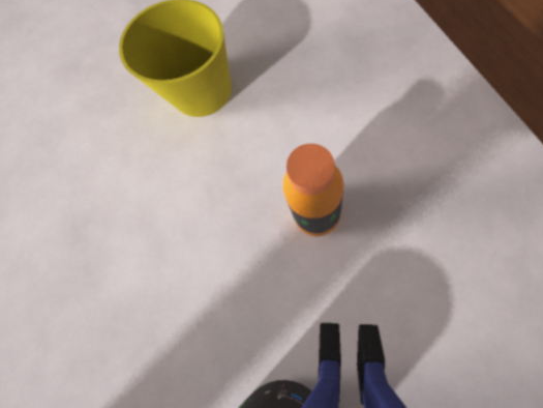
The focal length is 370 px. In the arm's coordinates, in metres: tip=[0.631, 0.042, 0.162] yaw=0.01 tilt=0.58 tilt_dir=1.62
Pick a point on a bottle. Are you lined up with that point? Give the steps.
Bottle: at (313, 190)
Going straight down, the gripper lands at: (338, 325)
Error right in the image ≈ -0.019 m
Error up in the image ≈ 0.079 m
Image right, in the arm's axes = (cos(yaw), sin(yaw)) = (cos(0.01), sin(0.01)) = (1.000, 0.010)
Image up, in the arm's axes = (-sin(yaw), cos(yaw)) = (-0.010, 1.000)
Move = error right · image right + error up · image up = -0.019 · (1.000, 0.010) + 0.079 · (-0.010, 1.000) = (-0.020, 0.079) m
New position = tip + move = (0.631, 0.042) + (-0.020, 0.079) = (0.611, 0.121) m
Length of the move = √((-0.020)² + 0.079²) = 0.081 m
Lined up (within 0.02 m)? 0.081 ≥ 0.02, so no
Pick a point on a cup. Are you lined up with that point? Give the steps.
Cup: at (178, 53)
Going straight down, the gripper lands at: (338, 325)
Error right in the image ≈ -0.169 m
Error up in the image ≈ 0.249 m
Image right, in the arm's axes = (cos(yaw), sin(yaw)) = (cos(0.01), sin(0.01)) = (1.000, 0.010)
Image up, in the arm's axes = (-sin(yaw), cos(yaw)) = (-0.010, 1.000)
Move = error right · image right + error up · image up = -0.169 · (1.000, 0.010) + 0.249 · (-0.010, 1.000) = (-0.171, 0.247) m
New position = tip + move = (0.631, 0.042) + (-0.171, 0.247) = (0.460, 0.289) m
Length of the move = √((-0.171)² + 0.247²) = 0.300 m
Lined up (within 0.02 m)? 0.300 ≥ 0.02, so no
